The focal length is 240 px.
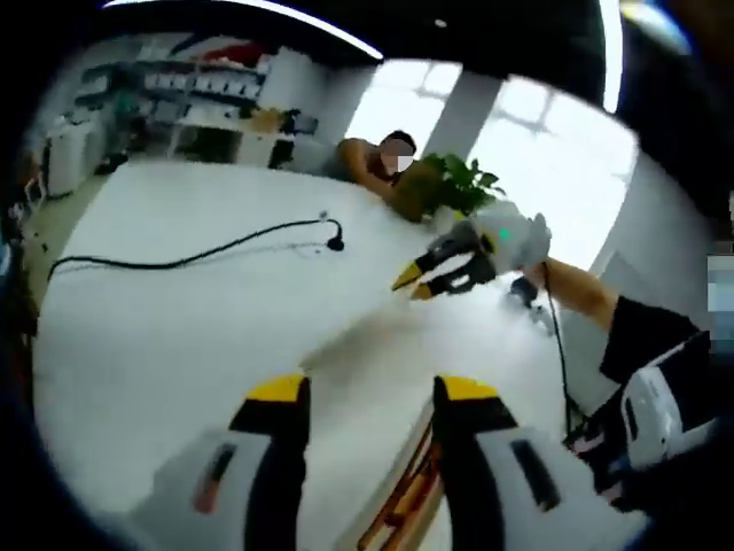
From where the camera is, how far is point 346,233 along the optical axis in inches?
22.62

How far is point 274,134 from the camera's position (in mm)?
2168

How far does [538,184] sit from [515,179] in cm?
27.0

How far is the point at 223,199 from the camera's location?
45.2cm

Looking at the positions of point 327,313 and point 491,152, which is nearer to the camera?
point 327,313

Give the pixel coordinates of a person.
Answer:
[384,161]

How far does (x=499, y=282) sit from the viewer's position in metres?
0.835

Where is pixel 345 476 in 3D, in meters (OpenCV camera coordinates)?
(-0.023, 0.169, 0.145)

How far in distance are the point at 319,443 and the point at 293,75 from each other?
522.2 centimetres

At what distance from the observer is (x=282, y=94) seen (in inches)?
134.04

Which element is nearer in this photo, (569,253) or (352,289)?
(352,289)

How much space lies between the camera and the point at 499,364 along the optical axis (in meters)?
0.382

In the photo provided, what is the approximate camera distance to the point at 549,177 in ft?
6.120

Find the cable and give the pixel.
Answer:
[178,266]

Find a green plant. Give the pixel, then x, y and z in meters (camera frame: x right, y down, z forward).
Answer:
(453, 183), at (0.324, -0.365, 0.892)

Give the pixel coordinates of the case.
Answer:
(403, 512)

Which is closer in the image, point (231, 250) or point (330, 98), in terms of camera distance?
point (231, 250)

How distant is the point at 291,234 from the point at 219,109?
8.700 feet

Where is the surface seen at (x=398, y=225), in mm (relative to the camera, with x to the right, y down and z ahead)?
(89, -169, 844)

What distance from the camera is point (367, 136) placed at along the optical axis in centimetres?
343.5

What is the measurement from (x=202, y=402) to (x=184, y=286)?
6.00 inches
